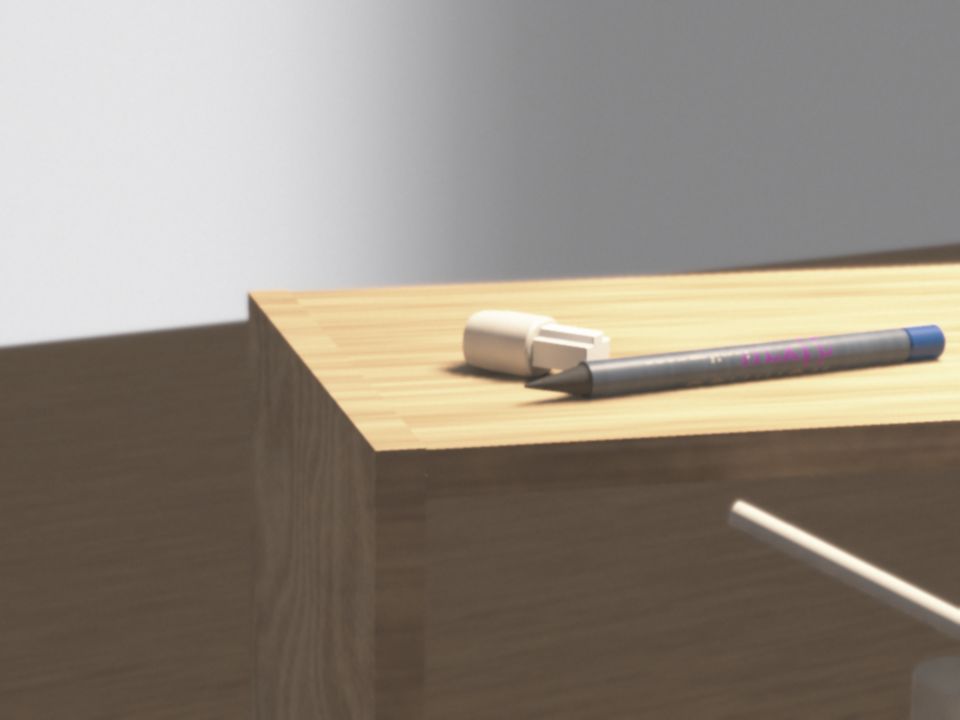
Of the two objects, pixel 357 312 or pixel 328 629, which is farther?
pixel 357 312

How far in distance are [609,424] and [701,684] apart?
290.2 centimetres

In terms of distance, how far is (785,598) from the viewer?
3.78 metres

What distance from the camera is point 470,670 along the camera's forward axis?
346.2 cm

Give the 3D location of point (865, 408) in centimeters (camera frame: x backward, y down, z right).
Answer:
(-58.3, 1.1, 9.0)

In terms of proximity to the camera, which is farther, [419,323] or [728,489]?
[728,489]

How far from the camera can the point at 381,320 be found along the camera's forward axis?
666 mm

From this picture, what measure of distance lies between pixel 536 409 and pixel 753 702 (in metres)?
2.84

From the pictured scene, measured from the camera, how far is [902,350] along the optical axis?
2.043ft

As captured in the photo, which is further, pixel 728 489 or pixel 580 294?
pixel 728 489

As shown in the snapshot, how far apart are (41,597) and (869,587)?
328.8 cm

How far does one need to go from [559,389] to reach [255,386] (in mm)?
136

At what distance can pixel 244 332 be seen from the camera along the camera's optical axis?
5457mm

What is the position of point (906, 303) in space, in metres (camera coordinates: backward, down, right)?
(-0.697, -0.016, 0.119)

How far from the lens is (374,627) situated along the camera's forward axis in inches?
21.65

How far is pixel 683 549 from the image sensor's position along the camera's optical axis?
4.01 metres

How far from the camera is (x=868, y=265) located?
20.610 ft

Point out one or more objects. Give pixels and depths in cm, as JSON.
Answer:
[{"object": "plug", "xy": [528, 344], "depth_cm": 60.1}]
